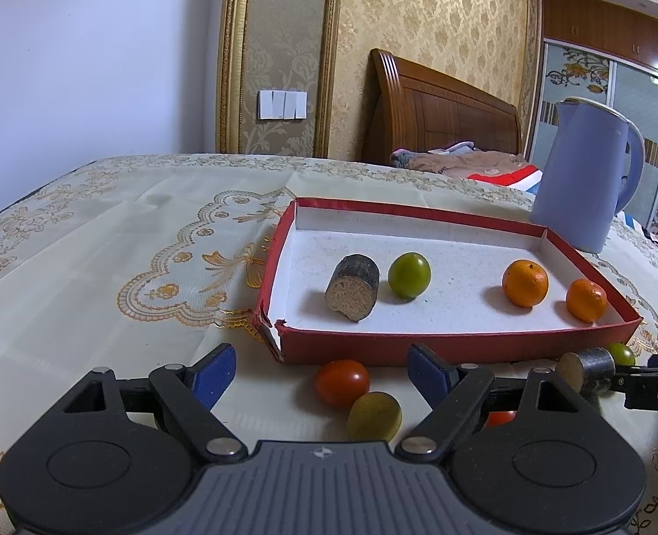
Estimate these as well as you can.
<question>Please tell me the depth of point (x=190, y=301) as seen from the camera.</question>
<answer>226 mm</answer>
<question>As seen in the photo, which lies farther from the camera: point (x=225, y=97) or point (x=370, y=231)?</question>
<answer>point (x=225, y=97)</answer>
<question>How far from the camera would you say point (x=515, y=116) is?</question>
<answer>2155 mm</answer>
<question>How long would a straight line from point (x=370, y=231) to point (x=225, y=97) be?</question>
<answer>688 mm</answer>
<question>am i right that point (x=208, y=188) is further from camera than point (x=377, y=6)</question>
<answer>no</answer>
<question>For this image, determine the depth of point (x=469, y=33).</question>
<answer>1470 mm</answer>
